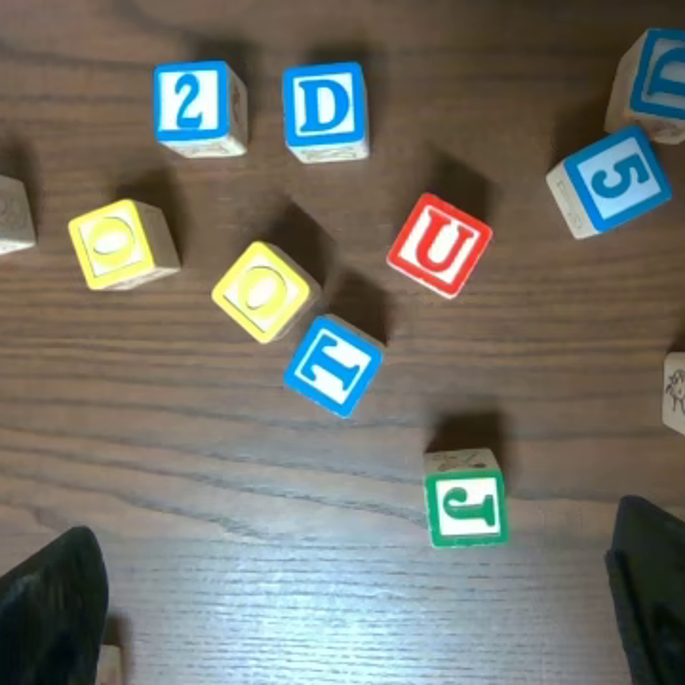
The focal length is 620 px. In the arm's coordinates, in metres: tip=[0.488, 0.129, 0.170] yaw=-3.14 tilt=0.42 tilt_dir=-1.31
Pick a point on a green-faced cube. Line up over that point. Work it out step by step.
Green-faced cube: pixel (465, 484)
Going straight down, the gripper lands at: (386, 412)
Error right in the picture ~ 0.032 m
Error up in the picture ~ -0.023 m
Picture right, in the arm's axes = (cos(yaw), sin(yaw)) = (cos(-3.14), sin(-3.14)) = (-1.000, -0.002)
Picture up, in the arm's axes = (-sin(yaw), cos(yaw)) = (0.002, -1.000)
Move = error right * picture right + error up * picture up = 0.032 * (-1.000, -0.002) + (-0.023) * (0.002, -1.000) = (-0.032, 0.023) m
Goal = tip + move = (0.488, 0.129) + (-0.032, 0.023) = (0.456, 0.152) m
Distance to move = sqrt((-0.032)**2 + 0.023**2) = 0.039 m
Lined up before the move (within 0.02 m)? 0.039 >= 0.02, so no
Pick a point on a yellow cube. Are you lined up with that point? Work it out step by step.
Yellow cube: pixel (265, 292)
Going straight down, the gripper lands at: (386, 412)
Error right in the picture ~ -0.046 m
Error up in the picture ~ 0.050 m
Picture right, in the arm's axes = (cos(yaw), sin(yaw)) = (cos(-3.14), sin(-3.14)) = (-1.000, -0.002)
Picture up, in the arm's axes = (-sin(yaw), cos(yaw)) = (0.002, -1.000)
Move = error right * picture right + error up * picture up = -0.046 * (-1.000, -0.002) + 0.050 * (0.002, -1.000) = (0.046, -0.050) m
Goal = tip + move = (0.488, 0.129) + (0.046, -0.050) = (0.534, 0.079) m
Distance to move = sqrt(0.046**2 + (-0.050)**2) = 0.068 m
Lined up (within 0.02 m)? 0.068 >= 0.02, so no
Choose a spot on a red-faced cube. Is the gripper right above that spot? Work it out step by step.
Red-faced cube: pixel (444, 238)
Going straight down, the gripper lands at: (386, 412)
Error right in the picture ~ 0.022 m
Error up in the picture ~ 0.070 m
Picture right, in the arm's axes = (cos(yaw), sin(yaw)) = (cos(-3.14), sin(-3.14)) = (-1.000, -0.002)
Picture up, in the arm's axes = (-sin(yaw), cos(yaw)) = (0.002, -1.000)
Move = error right * picture right + error up * picture up = 0.022 * (-1.000, -0.002) + 0.070 * (0.002, -1.000) = (-0.022, -0.070) m
Goal = tip + move = (0.488, 0.129) + (-0.022, -0.070) = (0.466, 0.059) m
Distance to move = sqrt((-0.022)**2 + (-0.070)**2) = 0.073 m
Lined up (within 0.02 m)? 0.073 >= 0.02, so no
